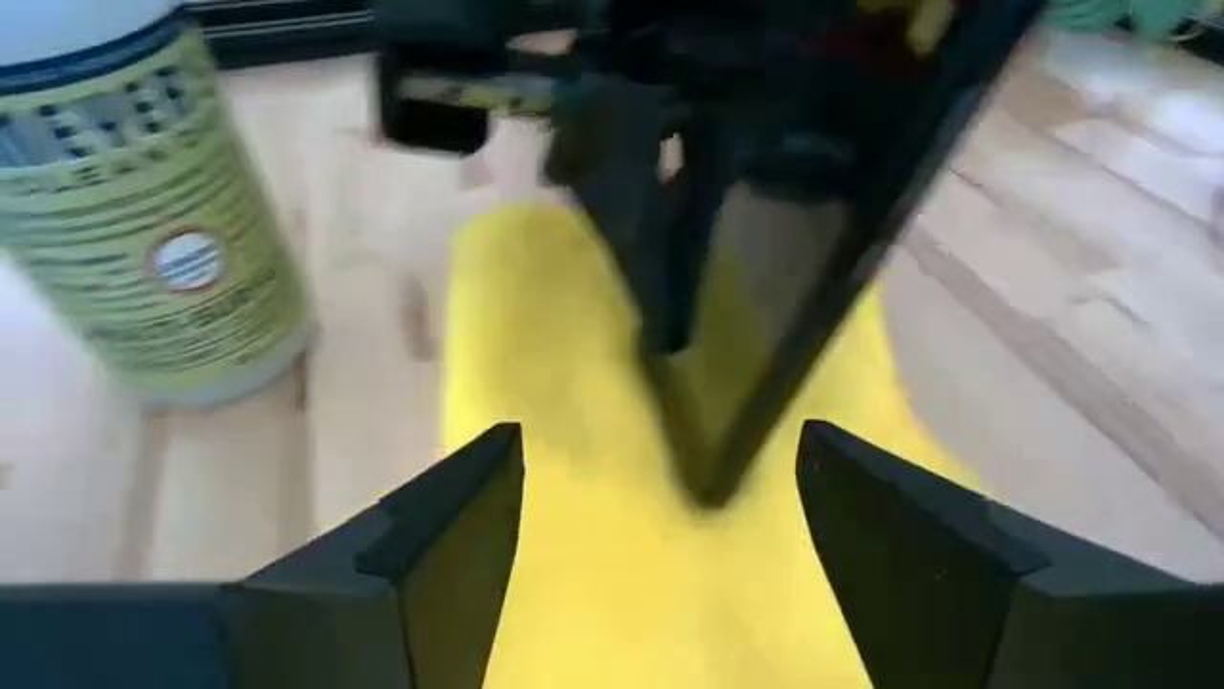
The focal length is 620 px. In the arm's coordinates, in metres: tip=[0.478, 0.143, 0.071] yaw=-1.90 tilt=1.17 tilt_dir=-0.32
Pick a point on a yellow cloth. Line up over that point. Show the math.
Yellow cloth: pixel (670, 596)
Where the gripper would land: (652, 632)
Offset right in the image ≈ 0.005 m
Offset up in the image ≈ 0.010 m
Image right, in the arm's axes = (cos(yaw), sin(yaw)) = (cos(-1.90), sin(-1.90)) = (-0.323, -0.946)
Image up, in the arm's axes = (-sin(yaw), cos(yaw)) = (0.946, -0.323)
Move = offset right * image right + offset up * image up = 0.005 * (-0.323, -0.946) + 0.010 * (0.946, -0.323) = (0.008, -0.008) m
Goal = tip + move = (0.478, 0.143) + (0.008, -0.008) = (0.486, 0.135) m
Length of the move = sqrt(0.008^2 + (-0.008)^2) = 0.011 m
Lined up before moving (within 0.02 m)? 0.011 < 0.02, so yes
